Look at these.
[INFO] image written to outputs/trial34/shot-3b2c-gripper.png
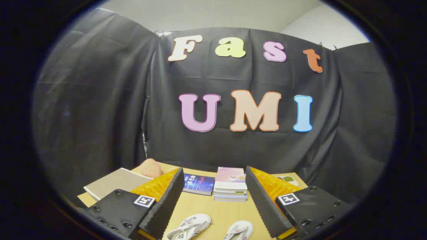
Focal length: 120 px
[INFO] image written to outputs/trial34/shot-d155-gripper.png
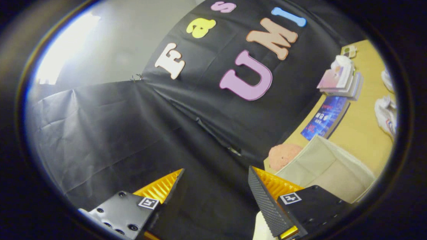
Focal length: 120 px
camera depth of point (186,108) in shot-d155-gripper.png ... 973 mm
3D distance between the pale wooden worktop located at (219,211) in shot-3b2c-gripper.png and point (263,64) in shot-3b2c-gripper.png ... 1095 mm
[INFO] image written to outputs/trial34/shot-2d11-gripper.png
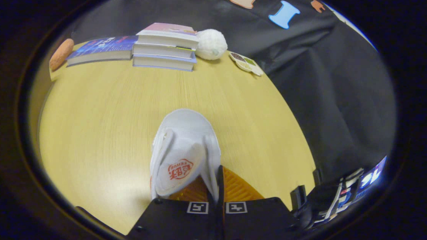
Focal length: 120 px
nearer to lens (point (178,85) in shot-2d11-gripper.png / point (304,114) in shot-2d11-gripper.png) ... Point (178,85) in shot-2d11-gripper.png
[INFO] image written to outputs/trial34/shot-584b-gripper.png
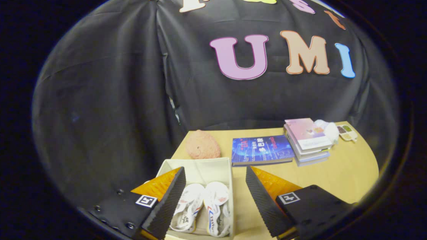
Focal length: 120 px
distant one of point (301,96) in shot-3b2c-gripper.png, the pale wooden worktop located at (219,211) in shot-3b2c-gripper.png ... Point (301,96) in shot-3b2c-gripper.png
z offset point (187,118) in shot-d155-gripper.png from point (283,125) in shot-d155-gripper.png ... 159 mm
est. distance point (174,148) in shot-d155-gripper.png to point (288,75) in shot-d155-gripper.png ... 896 mm
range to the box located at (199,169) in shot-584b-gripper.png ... 356 mm
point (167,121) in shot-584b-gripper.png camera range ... 822 mm
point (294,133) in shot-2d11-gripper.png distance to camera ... 344 mm
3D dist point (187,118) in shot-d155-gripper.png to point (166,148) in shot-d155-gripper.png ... 349 mm
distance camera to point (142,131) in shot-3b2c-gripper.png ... 988 mm
